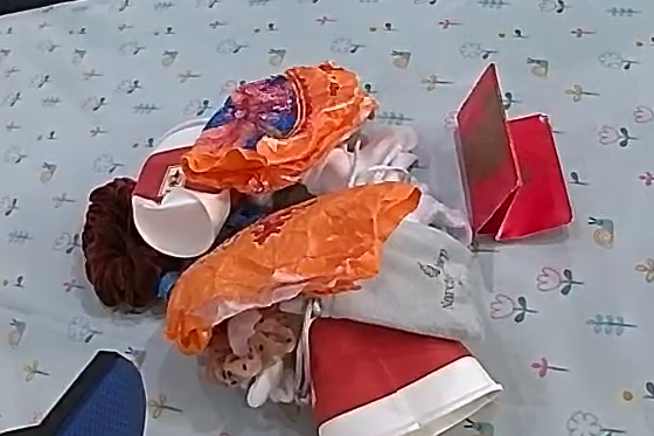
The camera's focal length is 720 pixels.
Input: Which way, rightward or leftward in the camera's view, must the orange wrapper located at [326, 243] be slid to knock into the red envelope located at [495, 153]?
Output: rightward
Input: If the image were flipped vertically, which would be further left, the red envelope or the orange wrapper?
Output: the orange wrapper
